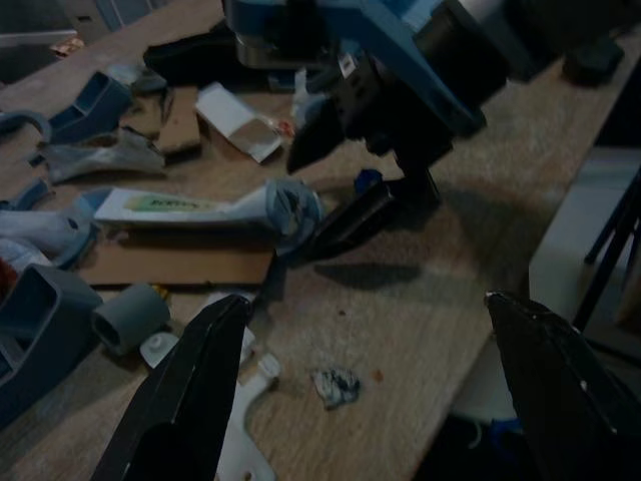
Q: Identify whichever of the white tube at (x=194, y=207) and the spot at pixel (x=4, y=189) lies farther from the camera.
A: The spot at pixel (x=4, y=189)
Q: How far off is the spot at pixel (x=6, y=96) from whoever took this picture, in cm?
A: About 52 centimetres
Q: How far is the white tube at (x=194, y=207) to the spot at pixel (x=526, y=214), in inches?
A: About 8 inches
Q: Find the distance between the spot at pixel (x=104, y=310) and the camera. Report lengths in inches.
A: About 8 inches
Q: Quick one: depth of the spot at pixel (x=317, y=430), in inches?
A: About 7 inches
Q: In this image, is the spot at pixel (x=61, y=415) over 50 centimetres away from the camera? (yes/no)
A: No
